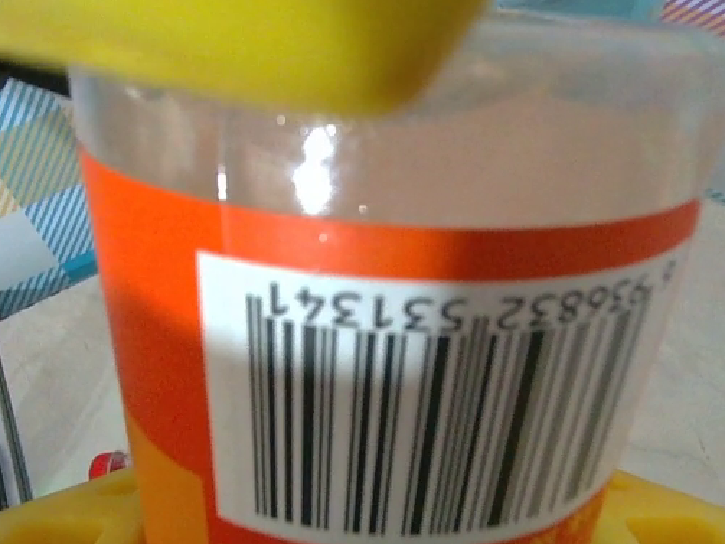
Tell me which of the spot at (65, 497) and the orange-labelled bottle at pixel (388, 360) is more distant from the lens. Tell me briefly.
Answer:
The spot at (65, 497) sits farther back.
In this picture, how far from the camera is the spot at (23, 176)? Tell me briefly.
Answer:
Its depth is about 59.6 centimeters.
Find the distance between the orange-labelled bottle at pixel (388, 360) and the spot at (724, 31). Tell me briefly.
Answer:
Straight line: 65.7 centimeters.
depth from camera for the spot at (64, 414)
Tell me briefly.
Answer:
The spot at (64, 414) sits about 50.6 centimeters away.
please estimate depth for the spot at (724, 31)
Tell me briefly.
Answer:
The camera is 55.0 centimeters from the spot at (724, 31).
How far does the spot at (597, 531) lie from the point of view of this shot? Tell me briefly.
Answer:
I'd estimate 6.9 centimeters.
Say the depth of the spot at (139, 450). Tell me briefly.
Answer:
Roughly 5.9 centimeters.
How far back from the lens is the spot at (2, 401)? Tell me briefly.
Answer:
It's about 52.2 centimeters away.
